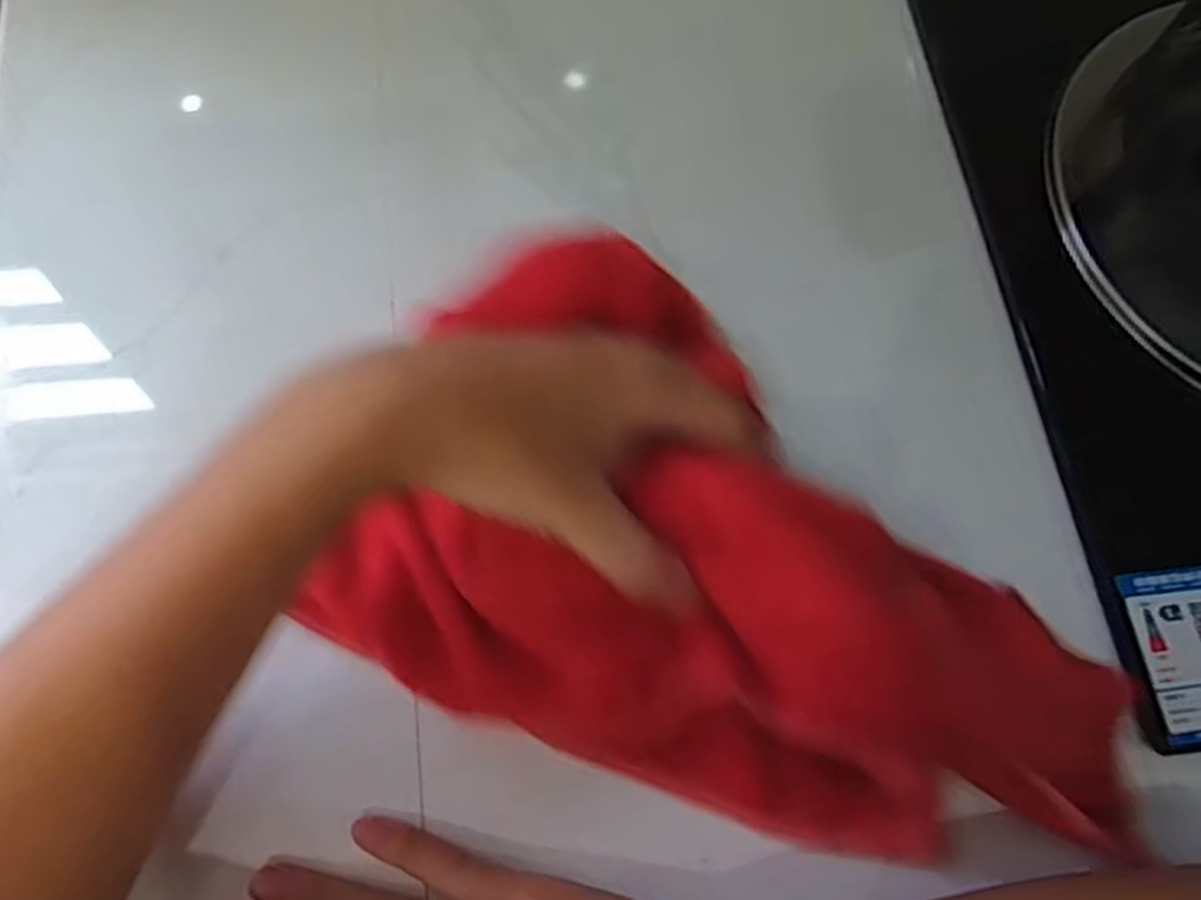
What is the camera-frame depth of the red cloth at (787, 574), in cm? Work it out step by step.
Edges: (383, 498), (1143, 859)
Real size across the view ~ 29.5 cm
Size in pixels = sqrt((1143 - 383)**2 + (859 - 498)**2) = 841 px
Focal length ~ 870 px
Distance = focal length * real size / size in pixels = 870 * 29.5 / 841 = 30.5 cm
